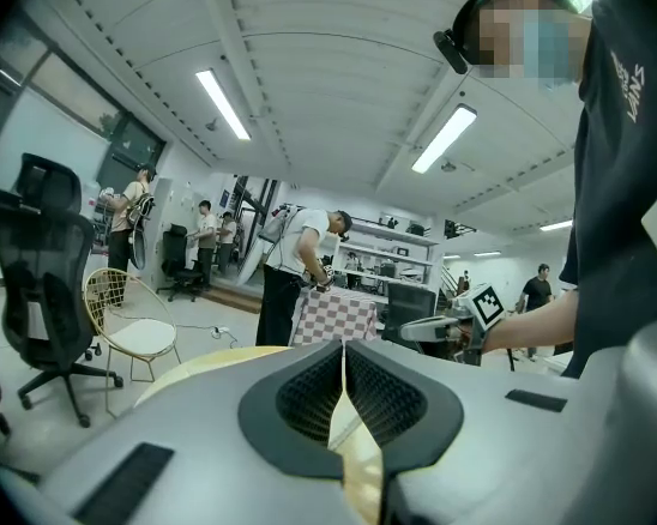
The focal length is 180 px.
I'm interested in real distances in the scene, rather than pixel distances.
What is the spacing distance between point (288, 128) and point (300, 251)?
96.63 inches

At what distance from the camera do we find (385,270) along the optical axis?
322.9cm

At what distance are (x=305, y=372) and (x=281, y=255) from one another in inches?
54.74

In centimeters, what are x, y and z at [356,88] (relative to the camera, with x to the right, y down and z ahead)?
(28.4, -200.7, 155.3)

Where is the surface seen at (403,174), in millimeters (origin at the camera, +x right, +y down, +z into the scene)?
(1421, -1695, 3069)

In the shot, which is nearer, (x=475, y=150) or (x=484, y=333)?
(x=484, y=333)

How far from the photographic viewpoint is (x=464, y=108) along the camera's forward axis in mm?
1049

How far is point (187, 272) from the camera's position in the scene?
264.9 cm

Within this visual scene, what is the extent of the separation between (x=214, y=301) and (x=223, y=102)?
3.03m

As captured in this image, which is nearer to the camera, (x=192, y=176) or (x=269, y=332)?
(x=269, y=332)

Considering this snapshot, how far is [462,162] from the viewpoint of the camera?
2168mm

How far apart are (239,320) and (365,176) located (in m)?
3.60

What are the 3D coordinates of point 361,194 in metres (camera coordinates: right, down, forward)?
(0.733, -1.537, 3.882)

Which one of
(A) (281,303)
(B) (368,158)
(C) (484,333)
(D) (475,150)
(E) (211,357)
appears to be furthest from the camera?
(B) (368,158)

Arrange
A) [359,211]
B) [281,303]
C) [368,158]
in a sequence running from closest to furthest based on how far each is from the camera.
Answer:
[281,303] < [368,158] < [359,211]

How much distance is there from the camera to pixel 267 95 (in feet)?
6.03

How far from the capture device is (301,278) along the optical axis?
1491 mm

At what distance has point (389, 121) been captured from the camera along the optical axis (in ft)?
6.42

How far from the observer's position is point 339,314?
1.61 meters

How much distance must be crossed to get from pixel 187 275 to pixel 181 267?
0.27 meters

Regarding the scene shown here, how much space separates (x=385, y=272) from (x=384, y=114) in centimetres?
254.2

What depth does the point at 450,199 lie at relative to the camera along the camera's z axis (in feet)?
11.16

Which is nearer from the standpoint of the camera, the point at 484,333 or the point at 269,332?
the point at 484,333
